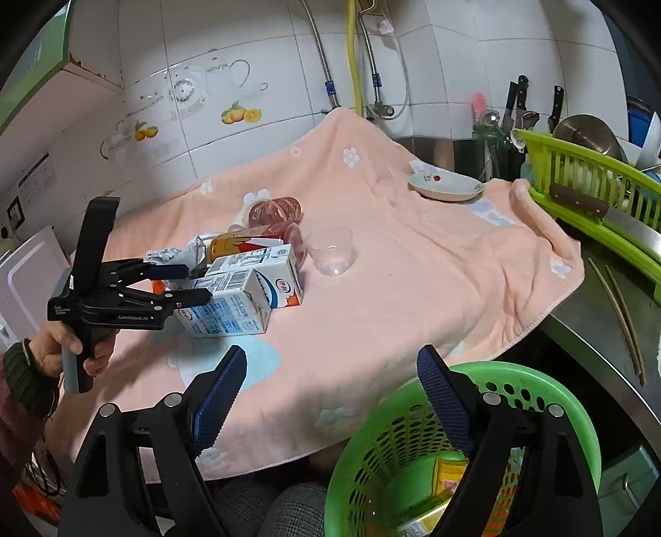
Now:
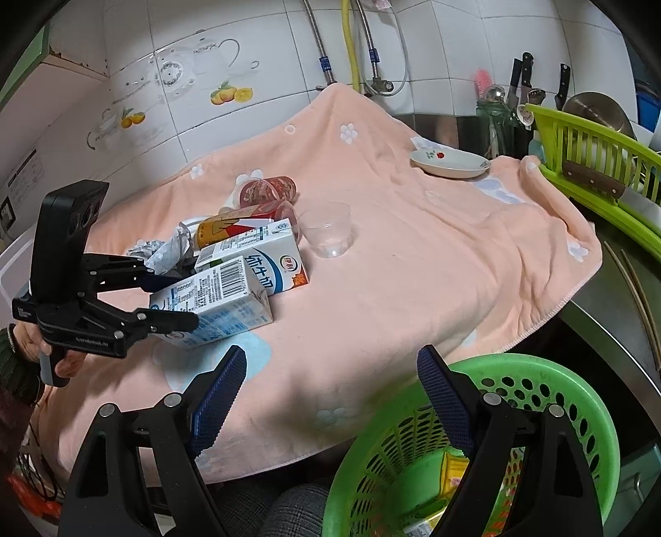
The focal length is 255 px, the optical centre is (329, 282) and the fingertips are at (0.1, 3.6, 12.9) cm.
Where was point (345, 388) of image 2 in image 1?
[345, 389]
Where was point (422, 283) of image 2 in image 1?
[413, 299]
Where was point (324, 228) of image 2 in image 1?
[327, 249]
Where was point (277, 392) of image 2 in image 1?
[285, 391]
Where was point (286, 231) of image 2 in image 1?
[282, 257]
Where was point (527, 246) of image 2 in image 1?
[511, 265]
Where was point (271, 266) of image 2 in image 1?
[268, 285]
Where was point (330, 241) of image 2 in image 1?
[333, 260]
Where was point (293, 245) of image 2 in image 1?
[287, 270]
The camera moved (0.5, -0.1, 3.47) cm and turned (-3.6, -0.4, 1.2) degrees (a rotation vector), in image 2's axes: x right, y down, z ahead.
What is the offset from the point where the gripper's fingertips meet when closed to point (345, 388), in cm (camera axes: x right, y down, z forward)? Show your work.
Match in image 1: (345, 389)
Lens distortion: small
Corrected for the turn = (345, 389) rotated by (3.6, 0.4, -1.2) degrees = (348, 370)
Shift in y = 370 - 388 = -18 px
Pixels from centre = 370 - 282 = 88 px
Depth = (focal length × move down - pixels from centre × move ahead) / shift = (255 × (-0.1) - 88 × 3.47) / (-18) = (-25.5 - 305.36) / (-18) = -330.86 / (-18) = 18.4 cm
Right of the camera ≈ 1.2 cm
Down from the camera ≈ 8.2 cm
Offset = (right, down, depth) - fingertips = (1.2, 8.2, 18.4) - (0.1, 3.6, 12.9) = (1.1, 4.6, 5.5) cm
Between the fingers? no
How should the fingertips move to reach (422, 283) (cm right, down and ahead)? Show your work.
Match in image 1: (413, 299)
Lens distortion: small
Corrected for the turn = (413, 299) rotated by (3.6, 0.4, -1.2) degrees = (415, 281)
Shift in x = 415 - 422 = -7 px, too small to triangulate
Depth by eye ≈ 23.7 cm
Right of the camera ≈ 9.0 cm
Down from the camera ≈ 0.1 cm
Offset = (right, down, depth) - fingertips = (9.0, 0.1, 23.7) - (0.1, 3.6, 12.9) = (8.9, -3.5, 10.8) cm
Between the fingers? no
